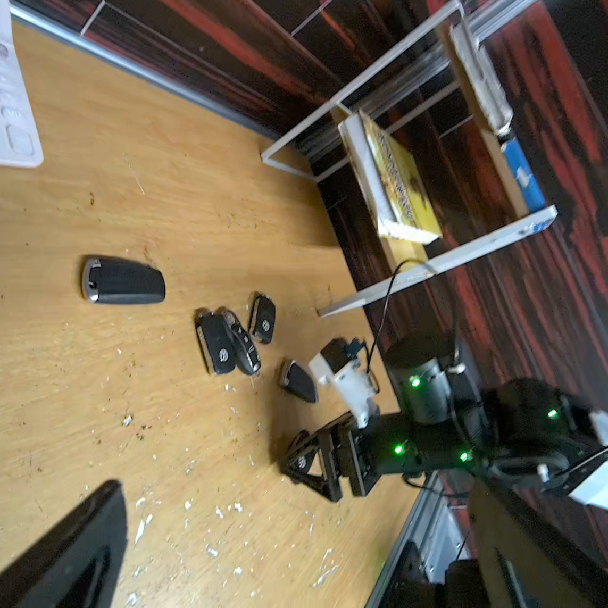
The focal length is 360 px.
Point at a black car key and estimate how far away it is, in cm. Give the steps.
Position in the image: (261, 318)
Edges: (259, 340), (266, 296)
Span in the image = sqrt((266 - 259)^2 + (340 - 296)^2) = 45 px
Actual span ≈ 6.1 cm
Depth = focal length * actual span / span in the image = 360 * 6.1 / 45 = 48.8 cm
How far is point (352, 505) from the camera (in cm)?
52.2
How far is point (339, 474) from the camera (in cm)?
37.0
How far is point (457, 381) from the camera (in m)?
0.316
